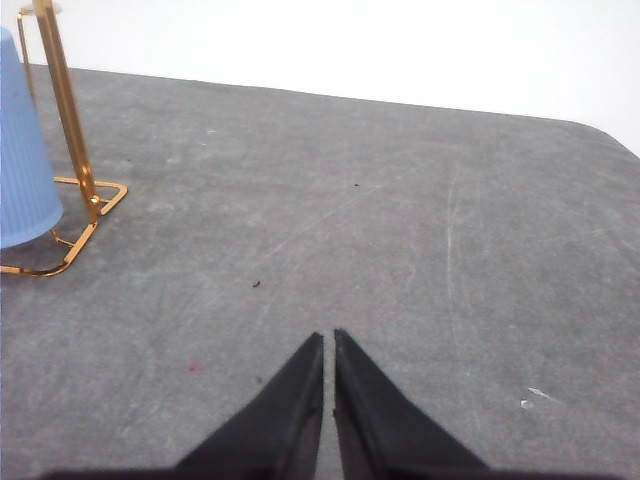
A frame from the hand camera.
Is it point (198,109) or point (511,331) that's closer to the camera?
Point (511,331), I think.
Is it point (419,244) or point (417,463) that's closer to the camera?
Point (417,463), I think.
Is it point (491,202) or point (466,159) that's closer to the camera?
Point (491,202), I think.
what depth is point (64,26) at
Maybe 0.648 m.
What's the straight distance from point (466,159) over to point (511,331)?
0.285 m or so.
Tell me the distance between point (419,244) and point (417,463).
Somewhere around 0.315 m.
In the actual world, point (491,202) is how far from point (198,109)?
Around 0.379 m.
